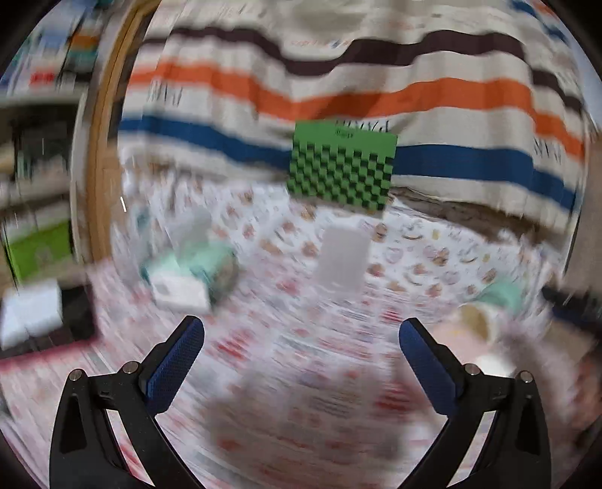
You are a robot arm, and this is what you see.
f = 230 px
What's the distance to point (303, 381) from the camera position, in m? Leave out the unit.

0.199

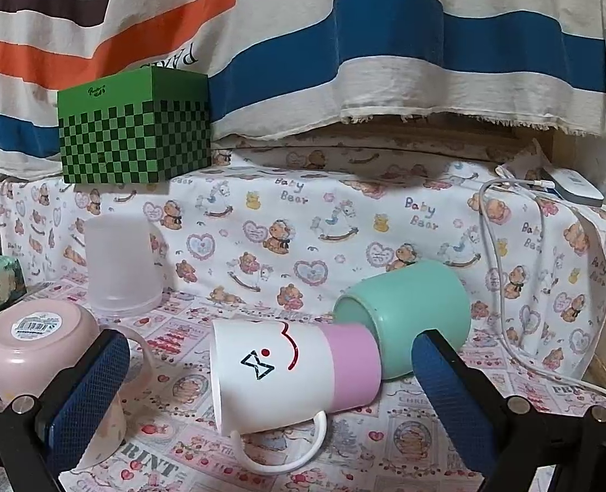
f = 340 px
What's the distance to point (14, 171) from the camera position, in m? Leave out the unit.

0.413

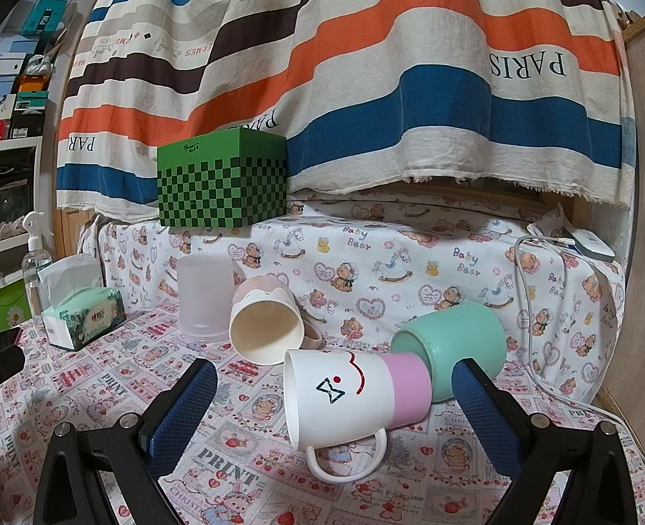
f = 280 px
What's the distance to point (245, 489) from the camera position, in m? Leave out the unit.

0.145

